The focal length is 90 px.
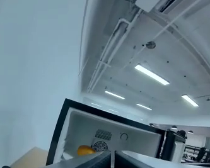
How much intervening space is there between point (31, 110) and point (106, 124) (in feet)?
1.737

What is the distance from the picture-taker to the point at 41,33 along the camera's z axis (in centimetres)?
42.7

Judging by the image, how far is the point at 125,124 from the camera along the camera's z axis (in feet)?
0.963

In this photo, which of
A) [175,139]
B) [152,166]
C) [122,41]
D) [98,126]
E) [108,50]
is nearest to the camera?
[152,166]

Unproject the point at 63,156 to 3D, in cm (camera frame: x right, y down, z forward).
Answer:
(-16.7, 27.3, 28.2)

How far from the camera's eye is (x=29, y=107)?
0.518 meters

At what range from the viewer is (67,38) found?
2.611 ft

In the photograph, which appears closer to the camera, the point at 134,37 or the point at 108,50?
the point at 108,50

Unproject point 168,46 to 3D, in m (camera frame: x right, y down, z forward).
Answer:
(1.670, -1.087, 2.261)

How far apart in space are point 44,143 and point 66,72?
979mm

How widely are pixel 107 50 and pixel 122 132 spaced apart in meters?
1.952

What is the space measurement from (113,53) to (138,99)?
3589mm

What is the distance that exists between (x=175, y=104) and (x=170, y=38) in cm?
398.3

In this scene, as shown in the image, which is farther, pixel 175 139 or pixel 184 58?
pixel 184 58

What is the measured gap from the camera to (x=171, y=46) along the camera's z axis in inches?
87.86

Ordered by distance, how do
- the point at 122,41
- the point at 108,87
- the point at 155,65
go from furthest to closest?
the point at 108,87 → the point at 155,65 → the point at 122,41

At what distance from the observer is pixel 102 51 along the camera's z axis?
2.238 meters

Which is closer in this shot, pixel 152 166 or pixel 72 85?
pixel 152 166

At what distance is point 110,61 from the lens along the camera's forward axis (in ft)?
8.220

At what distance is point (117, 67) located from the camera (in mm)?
3851

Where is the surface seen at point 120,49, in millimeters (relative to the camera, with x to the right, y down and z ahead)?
(488, -1114, 3017)

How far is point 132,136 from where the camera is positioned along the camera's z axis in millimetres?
461

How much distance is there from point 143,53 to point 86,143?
118.57 inches
